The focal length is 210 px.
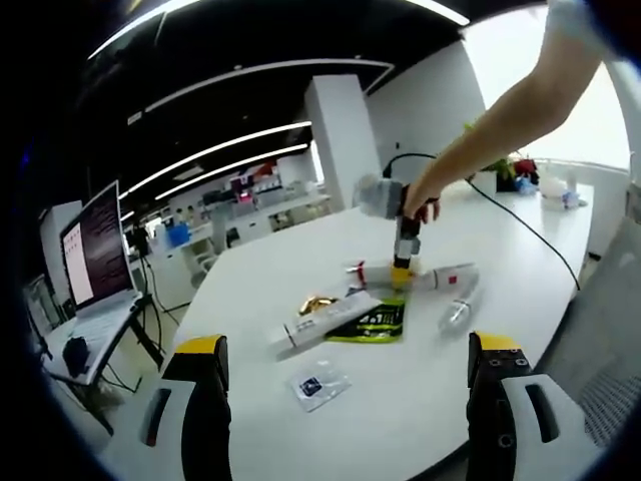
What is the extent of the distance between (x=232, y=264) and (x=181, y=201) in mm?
5579

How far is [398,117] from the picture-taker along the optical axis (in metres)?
2.76

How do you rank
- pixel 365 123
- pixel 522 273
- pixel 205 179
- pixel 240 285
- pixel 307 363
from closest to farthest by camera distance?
pixel 307 363
pixel 522 273
pixel 240 285
pixel 365 123
pixel 205 179

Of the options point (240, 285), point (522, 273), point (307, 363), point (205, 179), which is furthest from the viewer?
point (205, 179)

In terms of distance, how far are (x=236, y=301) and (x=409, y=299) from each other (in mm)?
398

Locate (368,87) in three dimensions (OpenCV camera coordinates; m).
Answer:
(0.440, -2.734, 2.889)

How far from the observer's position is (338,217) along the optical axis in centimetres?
108.4

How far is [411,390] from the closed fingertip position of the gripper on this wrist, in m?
0.14

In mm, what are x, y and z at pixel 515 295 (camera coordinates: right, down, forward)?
(279, 78, 252)

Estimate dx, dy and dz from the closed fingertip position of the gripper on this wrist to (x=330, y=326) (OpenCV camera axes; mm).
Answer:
(-16, 67, 174)

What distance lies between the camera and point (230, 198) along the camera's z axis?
4.72 meters

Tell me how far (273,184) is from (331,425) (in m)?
5.34

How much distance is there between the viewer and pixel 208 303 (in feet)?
1.57

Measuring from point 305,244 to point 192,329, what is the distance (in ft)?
1.64

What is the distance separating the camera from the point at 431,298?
12.75 inches

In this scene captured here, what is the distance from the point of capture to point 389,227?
0.73m

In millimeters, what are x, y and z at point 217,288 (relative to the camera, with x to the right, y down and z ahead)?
(-384, 128, 564)

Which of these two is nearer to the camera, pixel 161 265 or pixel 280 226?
pixel 161 265

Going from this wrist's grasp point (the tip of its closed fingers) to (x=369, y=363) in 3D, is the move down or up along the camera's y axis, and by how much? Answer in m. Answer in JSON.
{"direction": "down", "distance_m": 0.094}

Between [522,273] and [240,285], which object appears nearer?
[522,273]

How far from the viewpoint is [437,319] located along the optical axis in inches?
10.76

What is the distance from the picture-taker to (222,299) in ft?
1.60

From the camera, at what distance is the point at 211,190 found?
472.7 cm

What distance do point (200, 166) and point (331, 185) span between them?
403.9 cm

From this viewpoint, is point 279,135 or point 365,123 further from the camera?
point 279,135

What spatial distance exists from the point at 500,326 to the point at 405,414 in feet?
0.56

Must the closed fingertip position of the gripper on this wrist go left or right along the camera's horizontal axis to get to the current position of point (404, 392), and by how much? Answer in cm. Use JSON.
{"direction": "right", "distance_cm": 6.8}
